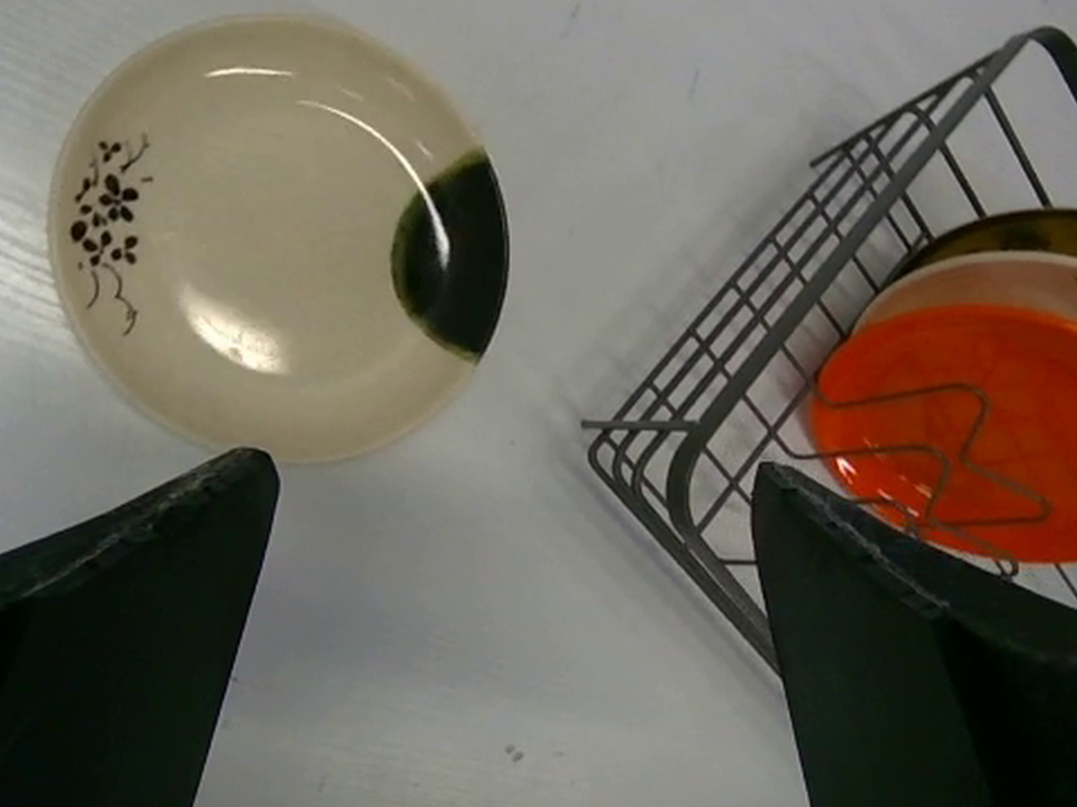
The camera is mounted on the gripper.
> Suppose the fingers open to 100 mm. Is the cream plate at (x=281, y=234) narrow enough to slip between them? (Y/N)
N
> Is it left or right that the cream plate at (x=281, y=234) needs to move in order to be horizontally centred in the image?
right
